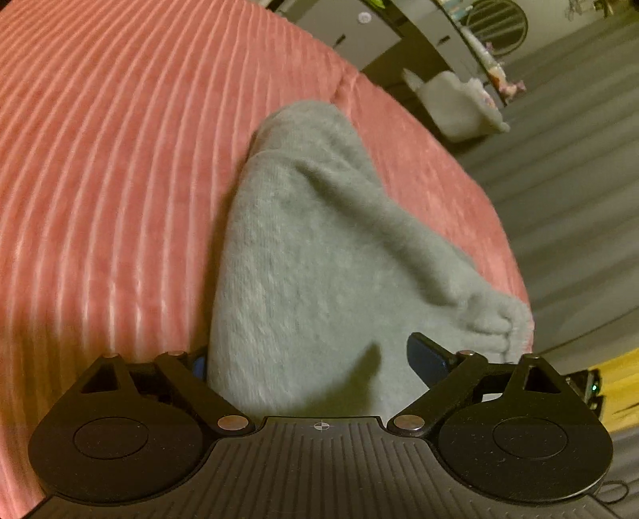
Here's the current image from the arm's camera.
Quick one: depth of pixel 471,414? Tell me briefly.
Its depth is about 6.0 cm.
Please identify which of pixel 231,187 and pixel 229,22 is nearest the camera. Tell me briefly.
Should be pixel 231,187.
Need the closer of pixel 320,21 and pixel 171,235 to the camera. Tell me briefly.
Should be pixel 171,235.
From the camera's point of view, is pixel 527,278 or pixel 464,364 farther away? Tell me briefly.
Looks like pixel 527,278.
